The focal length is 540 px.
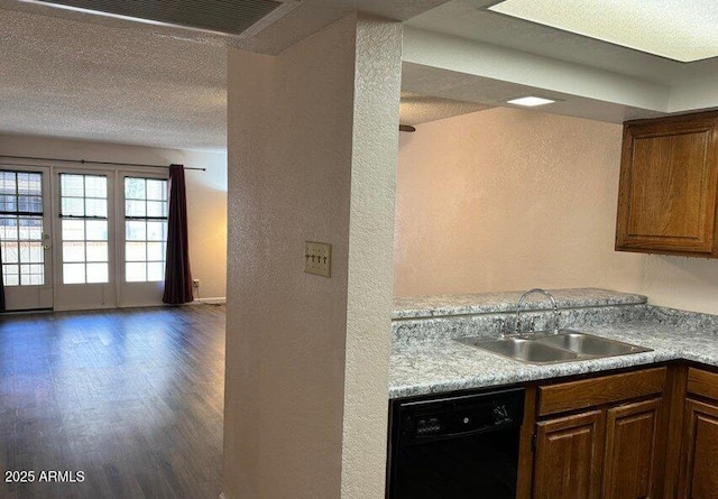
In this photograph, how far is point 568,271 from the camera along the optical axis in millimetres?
3686

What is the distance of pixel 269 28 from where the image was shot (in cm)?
171

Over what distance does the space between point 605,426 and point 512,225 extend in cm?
206

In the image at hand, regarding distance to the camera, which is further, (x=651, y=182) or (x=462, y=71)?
(x=651, y=182)

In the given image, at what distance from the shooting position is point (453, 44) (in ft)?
6.69

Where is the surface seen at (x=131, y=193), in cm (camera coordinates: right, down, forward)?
(-335, -83, 802)

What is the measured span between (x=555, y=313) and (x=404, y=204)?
260cm

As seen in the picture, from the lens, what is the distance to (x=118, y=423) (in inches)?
141

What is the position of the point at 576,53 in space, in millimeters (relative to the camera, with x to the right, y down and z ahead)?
(876, -793, 2195)

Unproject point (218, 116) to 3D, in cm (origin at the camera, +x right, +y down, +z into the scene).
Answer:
(-134, -127, 518)

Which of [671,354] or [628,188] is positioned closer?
[671,354]

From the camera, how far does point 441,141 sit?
4.79m

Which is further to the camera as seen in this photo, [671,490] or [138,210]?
[138,210]

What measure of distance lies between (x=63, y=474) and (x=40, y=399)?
1313mm

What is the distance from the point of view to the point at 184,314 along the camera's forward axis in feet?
24.9

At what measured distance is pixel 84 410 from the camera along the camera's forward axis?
3.78 m

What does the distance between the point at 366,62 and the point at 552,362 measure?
4.55ft

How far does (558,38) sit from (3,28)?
2.66 m

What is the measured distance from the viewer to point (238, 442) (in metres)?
2.45

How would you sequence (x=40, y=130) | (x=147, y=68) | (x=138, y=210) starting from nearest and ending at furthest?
(x=147, y=68)
(x=40, y=130)
(x=138, y=210)

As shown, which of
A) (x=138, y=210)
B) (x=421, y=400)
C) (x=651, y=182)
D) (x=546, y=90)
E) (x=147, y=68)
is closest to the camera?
(x=421, y=400)

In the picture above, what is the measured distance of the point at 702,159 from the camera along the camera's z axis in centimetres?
264

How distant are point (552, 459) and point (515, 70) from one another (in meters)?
1.55
